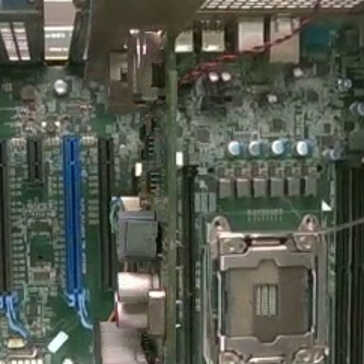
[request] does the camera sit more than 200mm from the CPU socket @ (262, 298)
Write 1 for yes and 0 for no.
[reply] 1
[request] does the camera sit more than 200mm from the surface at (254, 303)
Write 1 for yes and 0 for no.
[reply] 1
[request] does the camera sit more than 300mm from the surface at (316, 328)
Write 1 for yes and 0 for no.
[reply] 1
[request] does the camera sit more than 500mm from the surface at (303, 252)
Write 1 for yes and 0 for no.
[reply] 0
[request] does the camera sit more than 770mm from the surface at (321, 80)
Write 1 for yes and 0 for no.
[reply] 0
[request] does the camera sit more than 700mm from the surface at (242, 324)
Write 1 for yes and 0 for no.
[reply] 0
